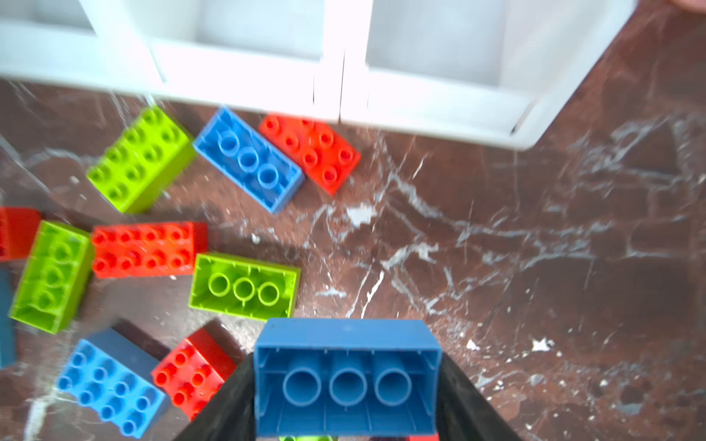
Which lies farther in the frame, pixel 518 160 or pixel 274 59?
pixel 518 160

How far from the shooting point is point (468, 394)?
0.227 feet

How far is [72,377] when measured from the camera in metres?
0.158

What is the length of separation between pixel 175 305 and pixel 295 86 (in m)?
0.164

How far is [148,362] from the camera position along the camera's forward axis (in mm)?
173

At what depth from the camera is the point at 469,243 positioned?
18.1 cm

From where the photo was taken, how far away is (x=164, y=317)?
180 mm

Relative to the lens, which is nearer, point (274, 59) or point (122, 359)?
point (274, 59)

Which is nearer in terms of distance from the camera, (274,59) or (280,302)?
(274,59)

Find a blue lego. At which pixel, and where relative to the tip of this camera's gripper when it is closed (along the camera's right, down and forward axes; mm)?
[346, 366], offset (2, -6, -12)

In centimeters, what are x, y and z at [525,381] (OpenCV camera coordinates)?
(13.1, 10.8, 17.9)

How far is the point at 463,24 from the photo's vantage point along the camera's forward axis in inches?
7.10

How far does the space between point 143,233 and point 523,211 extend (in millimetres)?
259

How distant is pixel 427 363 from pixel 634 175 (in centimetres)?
22.1

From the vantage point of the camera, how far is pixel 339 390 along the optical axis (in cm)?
8.5

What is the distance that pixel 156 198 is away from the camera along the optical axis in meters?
0.180

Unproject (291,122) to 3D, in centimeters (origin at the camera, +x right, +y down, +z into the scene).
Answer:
(-3.4, -6.1, 16.4)

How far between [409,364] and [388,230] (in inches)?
3.98
